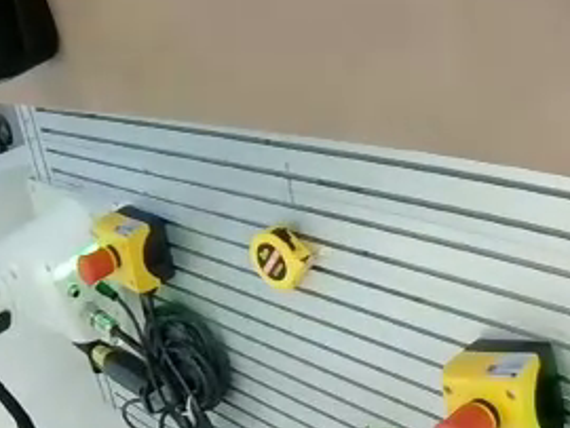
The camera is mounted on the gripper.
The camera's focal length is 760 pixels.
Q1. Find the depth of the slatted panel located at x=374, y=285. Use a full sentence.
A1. The slatted panel located at x=374, y=285 sits 68.1 centimetres from the camera.

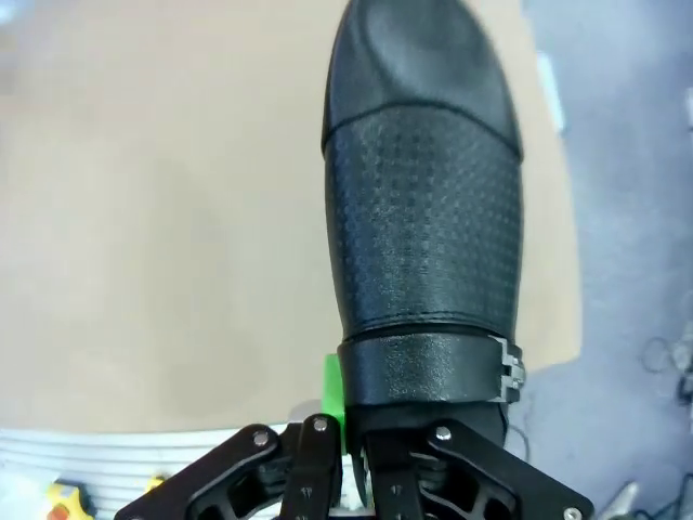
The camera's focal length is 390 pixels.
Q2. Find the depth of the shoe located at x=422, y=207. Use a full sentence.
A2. The shoe located at x=422, y=207 sits 11.7 centimetres from the camera.

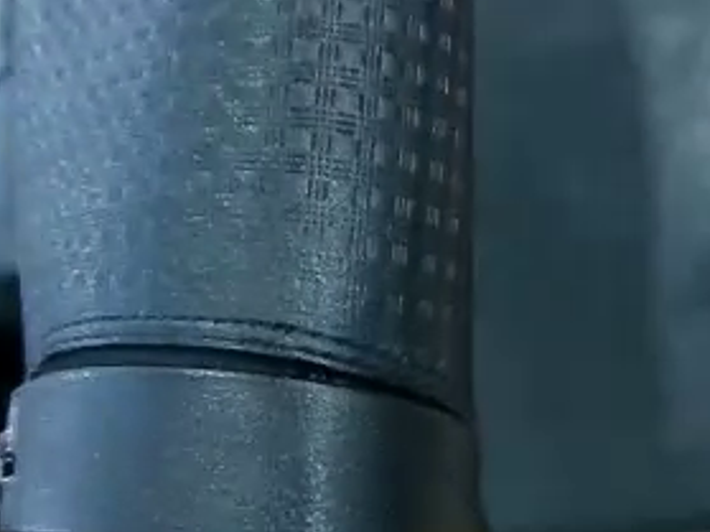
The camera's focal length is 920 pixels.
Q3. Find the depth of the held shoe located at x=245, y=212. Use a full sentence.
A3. The held shoe located at x=245, y=212 sits 11.2 centimetres from the camera.

